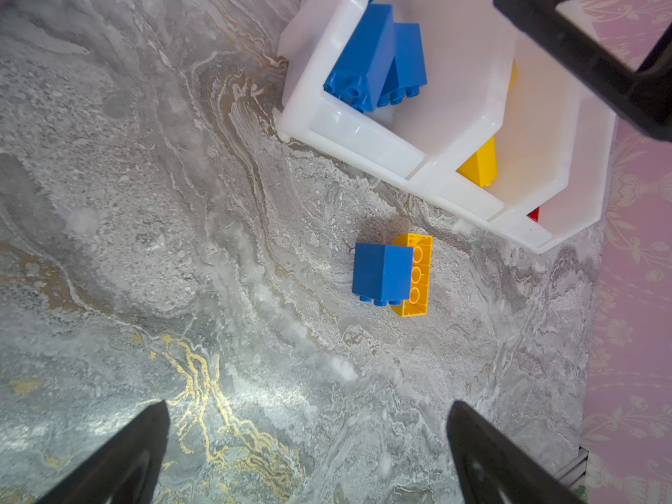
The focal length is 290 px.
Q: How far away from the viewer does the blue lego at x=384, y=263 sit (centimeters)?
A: About 20.7 centimeters
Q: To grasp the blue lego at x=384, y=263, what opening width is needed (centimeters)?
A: About 4.4 centimeters
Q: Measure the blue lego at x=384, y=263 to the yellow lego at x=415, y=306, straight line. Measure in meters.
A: About 0.065 meters
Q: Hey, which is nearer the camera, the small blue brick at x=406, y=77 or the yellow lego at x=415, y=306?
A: The small blue brick
